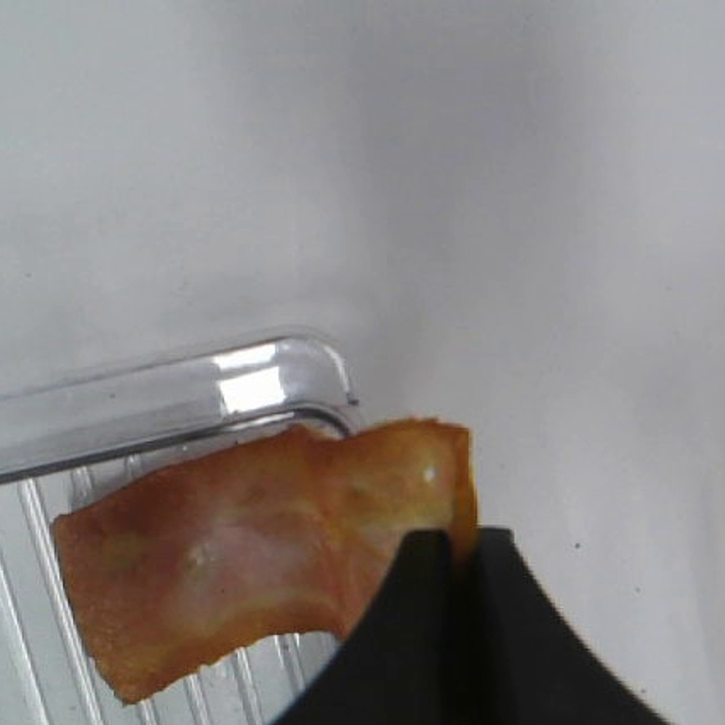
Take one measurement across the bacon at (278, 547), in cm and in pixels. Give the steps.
Physical span ≈ 4.3 cm
Edges: (246, 443), (304, 630)
Span in the image = √((304 - 246)² + (630 - 443)²) = 196 px
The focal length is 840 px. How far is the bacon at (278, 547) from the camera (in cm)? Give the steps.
Distance from the camera = focal length × physical span / span in the image = 840 × 4.3 / 196 = 18.4 cm
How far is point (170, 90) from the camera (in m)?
0.173
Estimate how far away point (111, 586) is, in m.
0.172
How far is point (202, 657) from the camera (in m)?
0.179
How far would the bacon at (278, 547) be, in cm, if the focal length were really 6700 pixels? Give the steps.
Distance from the camera = focal length × physical span / span in the image = 6700 × 4.3 / 196 = 147.0 cm
